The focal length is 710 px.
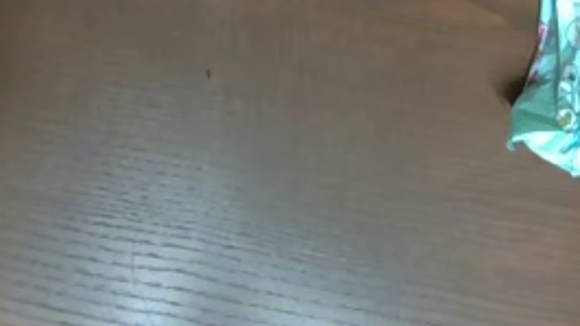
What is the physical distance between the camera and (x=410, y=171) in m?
0.323

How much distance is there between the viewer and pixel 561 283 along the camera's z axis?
1.099 feet

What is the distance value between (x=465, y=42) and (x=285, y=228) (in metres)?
0.116

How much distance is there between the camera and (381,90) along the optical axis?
315 mm

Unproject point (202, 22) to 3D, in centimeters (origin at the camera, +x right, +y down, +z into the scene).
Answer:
(-3.8, -6.1, 30.8)

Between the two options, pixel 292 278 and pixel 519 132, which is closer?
pixel 519 132

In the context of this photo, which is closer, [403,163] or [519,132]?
[519,132]

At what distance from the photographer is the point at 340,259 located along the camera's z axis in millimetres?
330

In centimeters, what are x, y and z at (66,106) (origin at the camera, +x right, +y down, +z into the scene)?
(-9.8, -2.5, 31.4)

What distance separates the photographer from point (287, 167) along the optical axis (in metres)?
0.321

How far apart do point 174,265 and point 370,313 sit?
0.308 feet

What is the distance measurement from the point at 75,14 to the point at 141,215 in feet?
0.305

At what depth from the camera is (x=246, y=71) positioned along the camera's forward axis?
1.025ft

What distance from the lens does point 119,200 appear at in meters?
0.323

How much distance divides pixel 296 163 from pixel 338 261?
50 millimetres

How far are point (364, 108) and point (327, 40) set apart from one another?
34 millimetres

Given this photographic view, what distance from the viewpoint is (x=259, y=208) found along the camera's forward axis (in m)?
0.325

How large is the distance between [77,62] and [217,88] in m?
0.062

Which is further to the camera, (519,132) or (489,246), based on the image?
(489,246)

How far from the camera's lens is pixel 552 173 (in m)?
0.325

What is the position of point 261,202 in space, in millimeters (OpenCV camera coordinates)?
(-13, 17, 324)
